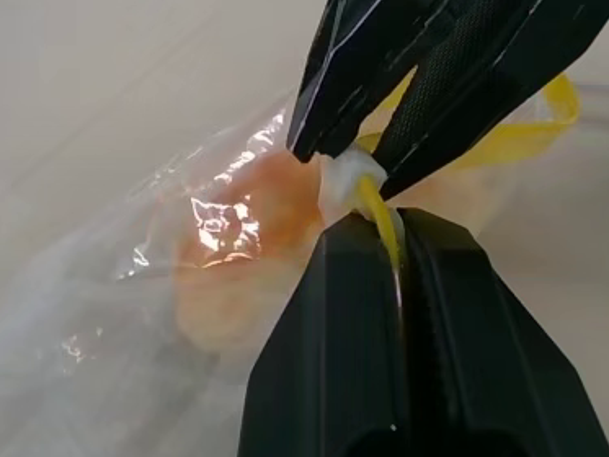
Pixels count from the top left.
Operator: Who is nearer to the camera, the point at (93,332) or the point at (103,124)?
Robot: point at (93,332)
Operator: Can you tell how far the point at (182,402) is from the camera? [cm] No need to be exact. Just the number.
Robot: 17
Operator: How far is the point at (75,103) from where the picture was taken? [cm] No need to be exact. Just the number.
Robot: 31
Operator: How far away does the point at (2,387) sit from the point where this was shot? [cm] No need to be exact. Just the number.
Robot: 19
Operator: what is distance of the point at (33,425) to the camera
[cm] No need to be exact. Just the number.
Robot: 17
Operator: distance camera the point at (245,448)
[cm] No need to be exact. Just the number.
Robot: 6
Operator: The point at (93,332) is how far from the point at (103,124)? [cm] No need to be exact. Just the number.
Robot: 13
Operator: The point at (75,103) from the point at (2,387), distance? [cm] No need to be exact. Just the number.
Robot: 17
